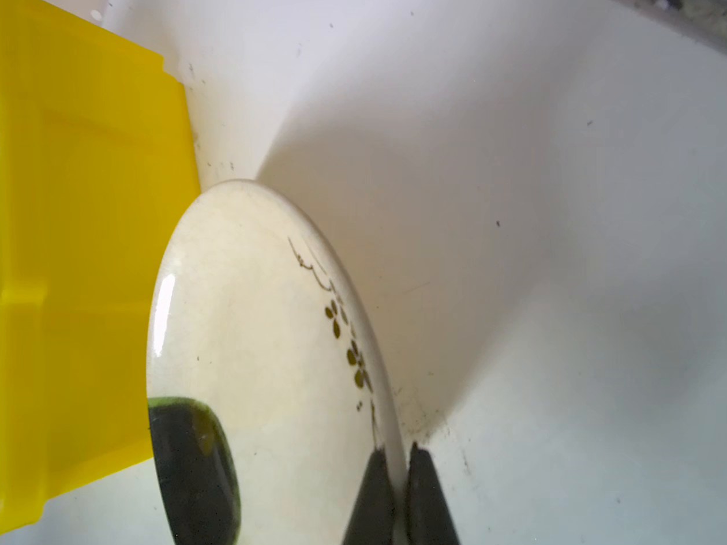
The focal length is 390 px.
sensor-to-point at (472,68) distance (inches): 5.4
greater camera distance (the point at (535,449), the point at (651,358)): point at (535,449)
distance from camera to the point at (724,19) (inches): 4.0
estimated depth of the point at (209,485) (inches): 6.7
distance the point at (651,358) to the point at (724,19) (inches): 3.8
the point at (535,449)–the point at (722,250) distance (inches): 3.0
